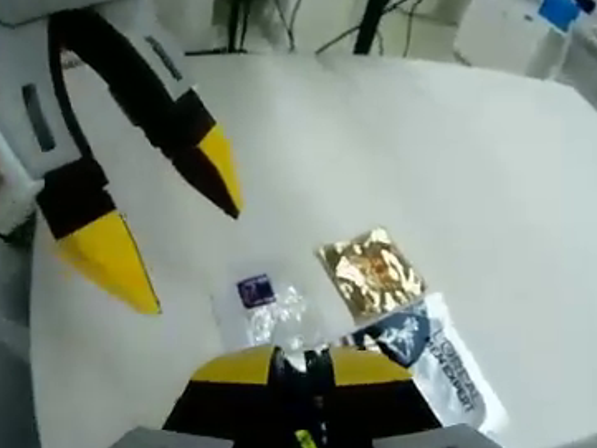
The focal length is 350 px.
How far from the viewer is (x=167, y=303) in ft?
0.694

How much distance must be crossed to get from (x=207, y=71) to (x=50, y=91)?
1.033 feet

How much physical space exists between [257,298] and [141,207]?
114 mm

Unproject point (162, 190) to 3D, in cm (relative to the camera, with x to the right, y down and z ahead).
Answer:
(-10.8, -2.5, 26.4)

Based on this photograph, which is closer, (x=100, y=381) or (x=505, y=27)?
(x=100, y=381)

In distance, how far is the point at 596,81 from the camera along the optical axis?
120.4cm

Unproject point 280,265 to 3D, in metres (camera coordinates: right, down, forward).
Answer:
(-0.013, 0.029, 0.245)

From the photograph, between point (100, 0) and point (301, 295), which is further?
point (301, 295)

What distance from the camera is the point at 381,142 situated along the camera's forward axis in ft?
1.154

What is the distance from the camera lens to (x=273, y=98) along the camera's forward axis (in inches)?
14.41

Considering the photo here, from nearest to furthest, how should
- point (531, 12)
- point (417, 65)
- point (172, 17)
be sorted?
point (417, 65) → point (172, 17) → point (531, 12)

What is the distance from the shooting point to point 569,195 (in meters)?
0.377

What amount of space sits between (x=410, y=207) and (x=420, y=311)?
0.336 ft

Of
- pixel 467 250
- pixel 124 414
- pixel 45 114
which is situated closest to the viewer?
pixel 45 114

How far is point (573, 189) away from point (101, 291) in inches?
22.09

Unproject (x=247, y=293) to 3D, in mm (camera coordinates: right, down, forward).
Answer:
(-34, 46, 227)

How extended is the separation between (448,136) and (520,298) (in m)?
0.217

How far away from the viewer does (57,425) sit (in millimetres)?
145

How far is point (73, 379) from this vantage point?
166mm

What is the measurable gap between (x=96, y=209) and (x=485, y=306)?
0.897ft

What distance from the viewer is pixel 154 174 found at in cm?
27.2

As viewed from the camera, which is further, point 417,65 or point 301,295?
point 417,65

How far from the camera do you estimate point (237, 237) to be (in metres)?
0.252
